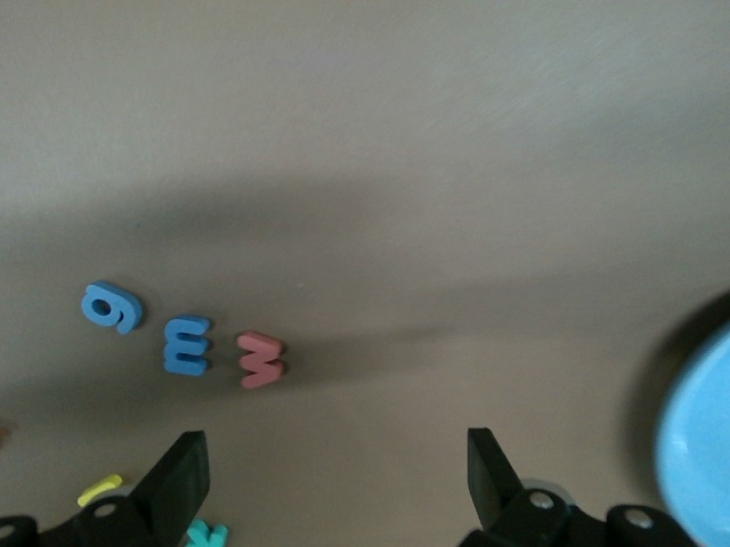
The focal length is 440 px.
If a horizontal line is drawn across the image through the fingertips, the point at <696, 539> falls below it.
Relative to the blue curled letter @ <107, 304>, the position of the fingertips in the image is lower.
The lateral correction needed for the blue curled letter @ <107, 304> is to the left.
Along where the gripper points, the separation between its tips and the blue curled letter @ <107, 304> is 4.5 inches.
